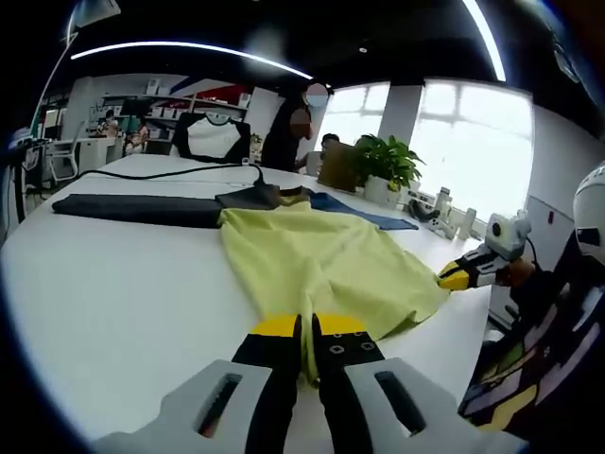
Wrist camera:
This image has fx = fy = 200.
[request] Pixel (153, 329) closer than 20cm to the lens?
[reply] yes
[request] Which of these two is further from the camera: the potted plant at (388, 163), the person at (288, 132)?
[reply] person
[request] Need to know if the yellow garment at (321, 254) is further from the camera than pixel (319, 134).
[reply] no
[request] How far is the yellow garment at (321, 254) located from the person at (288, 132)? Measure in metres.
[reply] 1.620
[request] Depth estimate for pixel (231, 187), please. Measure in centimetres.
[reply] 46.4
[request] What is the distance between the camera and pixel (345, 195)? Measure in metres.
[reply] 0.905
